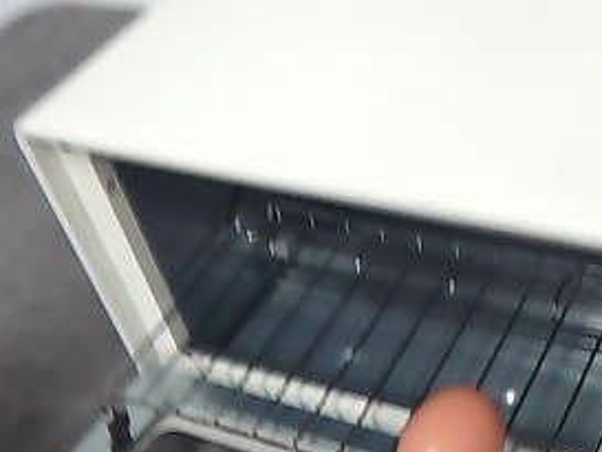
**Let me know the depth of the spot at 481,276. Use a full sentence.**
The depth at the spot at 481,276 is 0.588 m.

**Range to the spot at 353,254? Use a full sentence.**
Seen from the camera, the spot at 353,254 lies at a depth of 0.623 m.

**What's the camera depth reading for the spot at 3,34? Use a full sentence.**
The distance between the lens and the spot at 3,34 is 1.054 m.

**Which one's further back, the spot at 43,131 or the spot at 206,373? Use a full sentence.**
Of the spot at 43,131 and the spot at 206,373, the more distant from the viewpoint is the spot at 206,373.

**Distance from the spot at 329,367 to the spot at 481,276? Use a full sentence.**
The vector from the spot at 481,276 to the spot at 329,367 has a length of 0.106 m.

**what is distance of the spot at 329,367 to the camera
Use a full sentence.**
The spot at 329,367 appears at a camera distance of 0.577 m.

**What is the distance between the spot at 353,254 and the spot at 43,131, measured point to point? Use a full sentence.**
The distance from the spot at 353,254 to the spot at 43,131 is 0.215 m.

